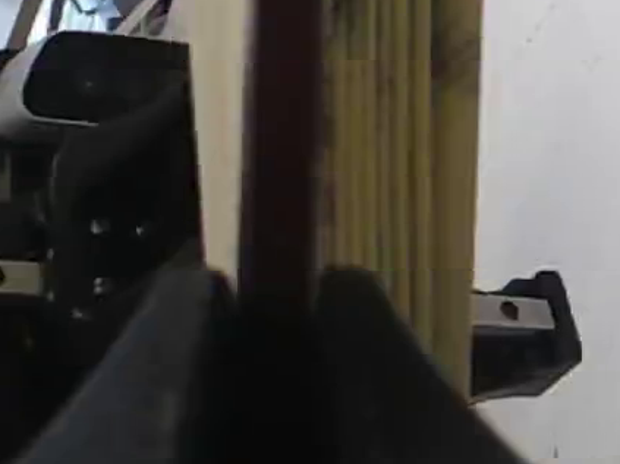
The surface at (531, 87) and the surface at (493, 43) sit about 0.04 m from each other.
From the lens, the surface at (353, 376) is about 0.09 m away.
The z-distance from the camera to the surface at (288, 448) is 0.10 m.
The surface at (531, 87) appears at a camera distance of 0.49 m.
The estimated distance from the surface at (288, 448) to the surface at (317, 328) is 0.01 m.
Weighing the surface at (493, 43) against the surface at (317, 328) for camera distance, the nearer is the surface at (317, 328).
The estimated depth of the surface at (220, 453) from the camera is 0.08 m.
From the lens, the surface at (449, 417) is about 0.09 m away.
